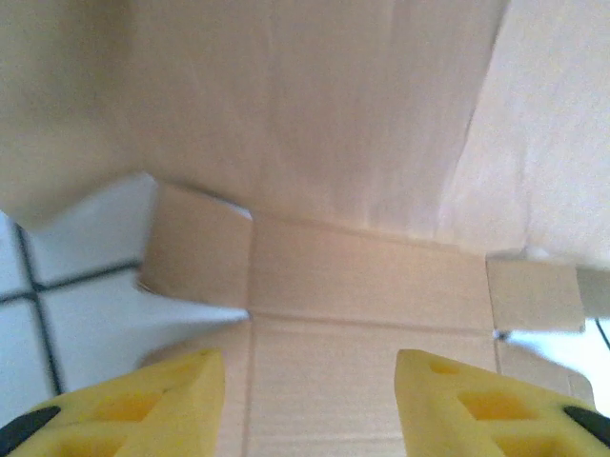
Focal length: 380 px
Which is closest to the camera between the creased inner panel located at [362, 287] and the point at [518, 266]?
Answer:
the creased inner panel located at [362, 287]
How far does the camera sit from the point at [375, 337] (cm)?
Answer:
18.8 cm
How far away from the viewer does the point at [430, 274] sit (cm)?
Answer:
21.4 cm
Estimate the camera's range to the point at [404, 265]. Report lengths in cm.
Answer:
20.9 cm
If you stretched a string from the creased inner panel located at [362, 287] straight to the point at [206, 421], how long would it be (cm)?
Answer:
12.7 cm
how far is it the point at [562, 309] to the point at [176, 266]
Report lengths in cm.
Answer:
24.2 cm
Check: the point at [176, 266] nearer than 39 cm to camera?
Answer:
yes
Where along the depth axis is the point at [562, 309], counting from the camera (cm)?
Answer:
24.5 cm
